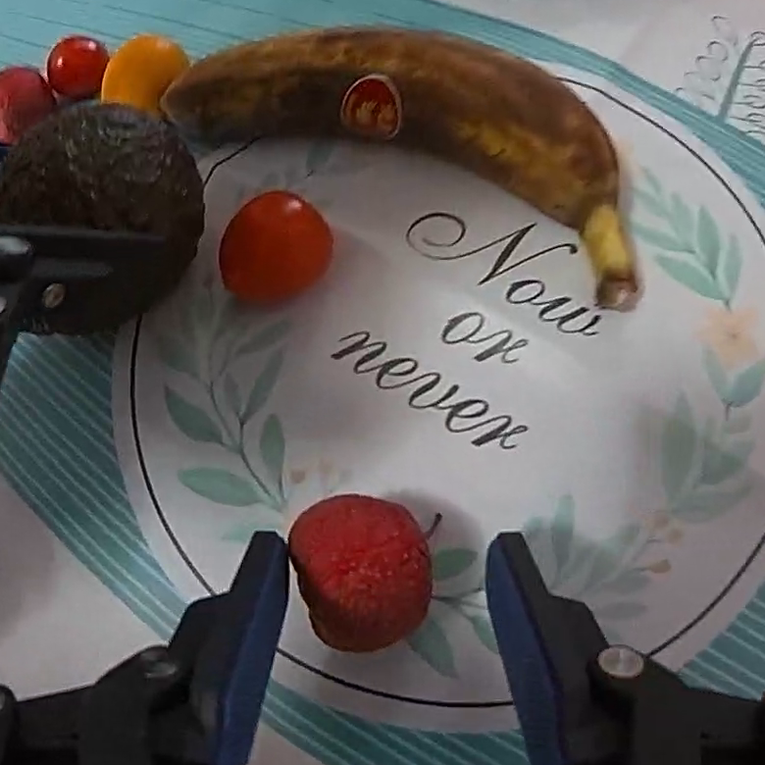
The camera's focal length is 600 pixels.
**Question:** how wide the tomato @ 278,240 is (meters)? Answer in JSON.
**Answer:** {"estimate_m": 0.031}

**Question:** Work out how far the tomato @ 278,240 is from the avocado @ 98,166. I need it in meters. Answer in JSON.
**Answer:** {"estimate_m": 0.049}

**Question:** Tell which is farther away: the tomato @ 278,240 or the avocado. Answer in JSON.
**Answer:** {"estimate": "tomato"}

